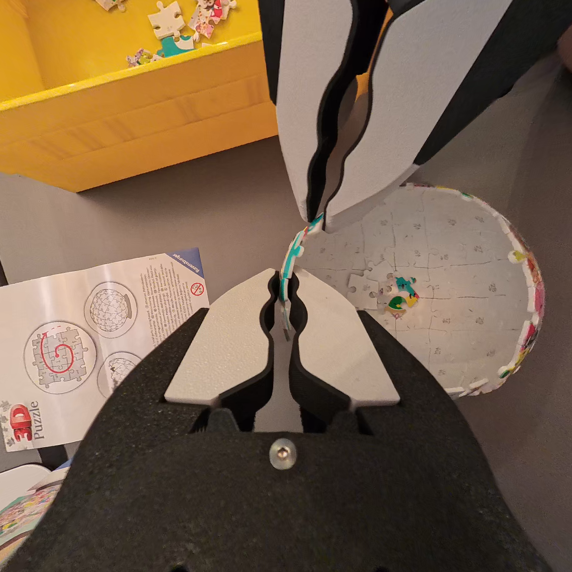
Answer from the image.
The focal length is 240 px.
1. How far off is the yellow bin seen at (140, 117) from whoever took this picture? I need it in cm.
About 15.3 cm.
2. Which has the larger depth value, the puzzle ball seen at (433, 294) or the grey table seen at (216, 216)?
The grey table.
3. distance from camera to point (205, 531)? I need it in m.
About 0.040 m.
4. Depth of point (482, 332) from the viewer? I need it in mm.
About 127 mm.
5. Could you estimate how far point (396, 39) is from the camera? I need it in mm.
About 71 mm.
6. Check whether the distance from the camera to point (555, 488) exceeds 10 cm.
Yes.
